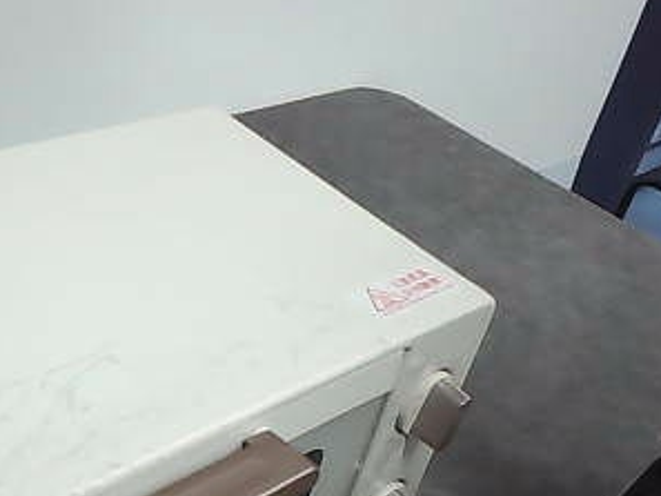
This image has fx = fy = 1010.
Of the pair pixel 428,281 and pixel 559,454, the one farther out is pixel 559,454.
Pixel 550,76 appears at a camera distance of 1.516 meters.
The camera is separated from pixel 119,334 by 0.384 meters.
The depth of pixel 125,236 is 0.443 meters.
Straight-line distance, pixel 125,236 to pixel 119,334: 0.071 meters.
